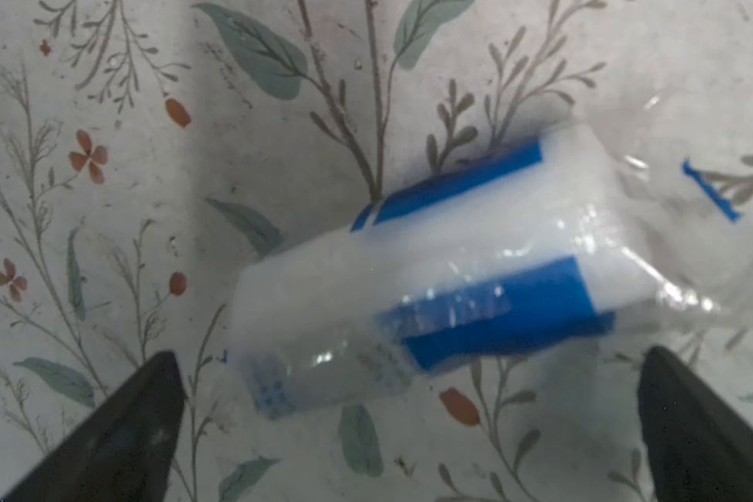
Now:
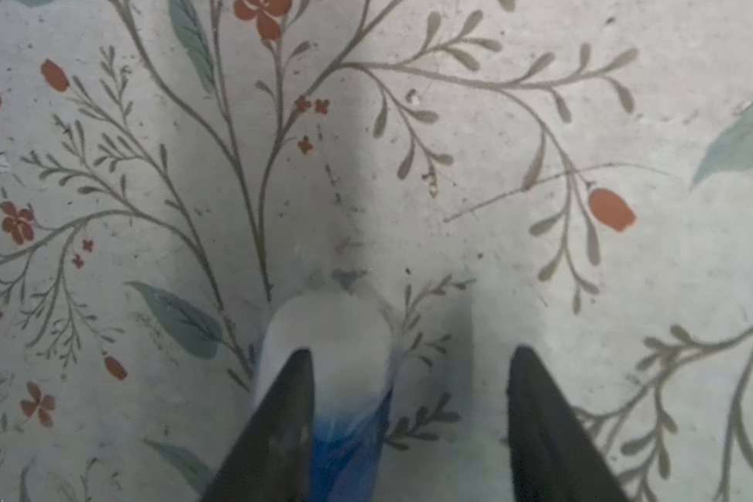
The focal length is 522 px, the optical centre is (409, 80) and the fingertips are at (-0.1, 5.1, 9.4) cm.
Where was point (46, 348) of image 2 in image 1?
[98, 90]
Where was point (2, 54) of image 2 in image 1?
out of view
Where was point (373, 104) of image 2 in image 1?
out of view
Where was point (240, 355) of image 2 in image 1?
[327, 95]
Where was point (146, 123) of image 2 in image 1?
out of view
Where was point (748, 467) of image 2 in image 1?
out of view
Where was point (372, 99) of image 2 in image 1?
out of view
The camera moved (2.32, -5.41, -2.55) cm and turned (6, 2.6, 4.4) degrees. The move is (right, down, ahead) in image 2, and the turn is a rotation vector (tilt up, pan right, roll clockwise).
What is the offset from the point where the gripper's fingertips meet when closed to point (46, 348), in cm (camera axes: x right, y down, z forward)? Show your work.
Match in image 1: (98, 90)
Lens distortion: small, but non-square pixels can throw off triangulation
Depth ≈ 16.2 cm
Right of the camera ≈ -11.3 cm
Down from the camera ≈ 7.8 cm
Offset = (right, down, depth) − fingertips = (-11.3, 7.8, 16.2) − (-0.1, 5.1, 9.4) = (-11.2, 2.7, 6.8) cm
If I closed now, would that point be between the fingertips? no
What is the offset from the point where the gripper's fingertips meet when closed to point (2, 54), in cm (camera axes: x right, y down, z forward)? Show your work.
Match in image 1: out of view, so can't triangulate
Depth ≈ 14.7 cm
Right of the camera = (x − centre x) × depth ÷ focal length = (2 − 409) × 14.7 ÷ 522 = -11.5 cm
Down from the camera = (y − centre y) × depth ÷ focal length = (54 − 80) × 14.7 ÷ 522 = -0.7 cm
Offset = (right, down, depth) − fingertips = (-11.5, -0.7, 14.7) − (-0.1, 5.1, 9.4) = (-11.4, -5.8, 5.3) cm
If I closed now, would that point be between the fingertips? no
